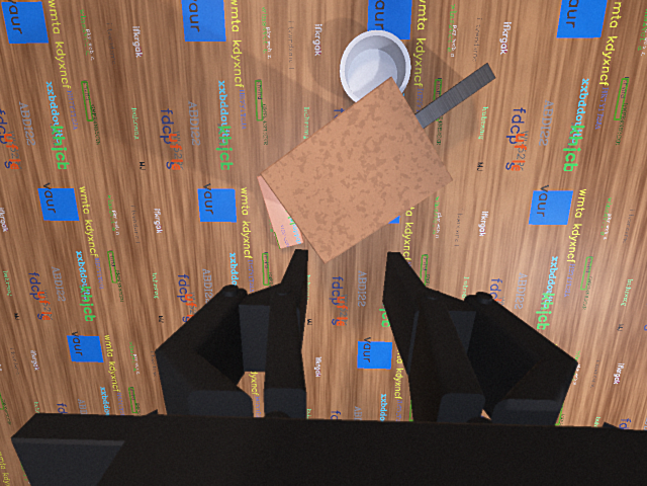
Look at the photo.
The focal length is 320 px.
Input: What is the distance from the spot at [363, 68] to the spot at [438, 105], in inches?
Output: 3in
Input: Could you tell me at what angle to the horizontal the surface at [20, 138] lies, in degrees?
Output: 0°
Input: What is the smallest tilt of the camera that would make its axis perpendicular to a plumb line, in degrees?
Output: 77°
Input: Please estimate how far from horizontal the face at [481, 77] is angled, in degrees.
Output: 0°
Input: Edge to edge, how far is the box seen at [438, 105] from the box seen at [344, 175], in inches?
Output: 1in
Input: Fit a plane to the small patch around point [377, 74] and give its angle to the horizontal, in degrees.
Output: 0°
